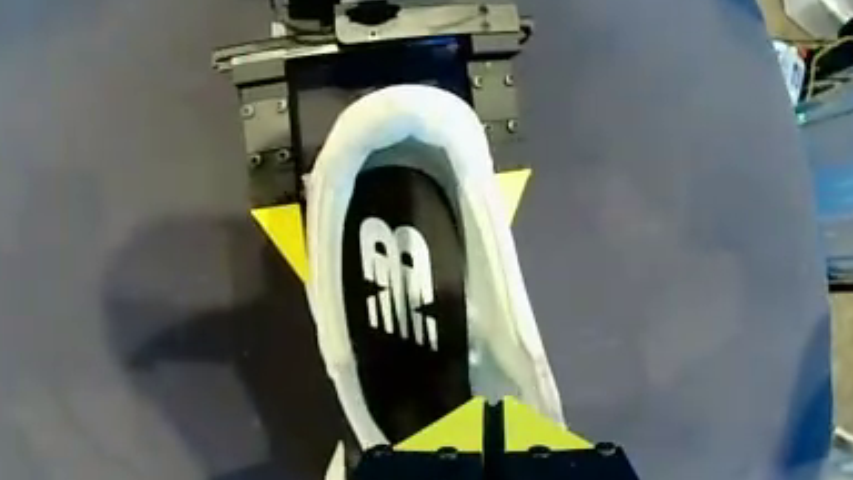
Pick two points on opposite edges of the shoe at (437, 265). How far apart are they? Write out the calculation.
True size ≈ 7.1 cm
Edges: (308, 302), (511, 244)
Size in the image = √((511 − 308)² + (302 − 244)²) = 211 px
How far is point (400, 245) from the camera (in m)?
0.192
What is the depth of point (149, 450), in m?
0.176
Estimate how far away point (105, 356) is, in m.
0.175
